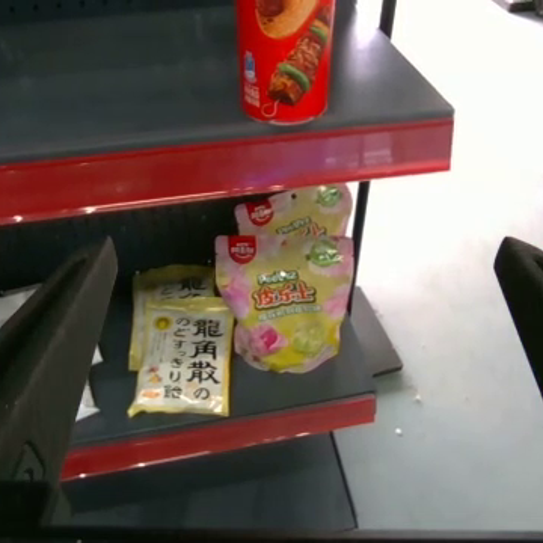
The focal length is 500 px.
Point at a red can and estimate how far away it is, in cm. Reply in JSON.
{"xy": [285, 56], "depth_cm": 32.5}
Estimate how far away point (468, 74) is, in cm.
238.3
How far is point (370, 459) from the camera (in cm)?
116.1
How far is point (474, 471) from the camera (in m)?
1.14
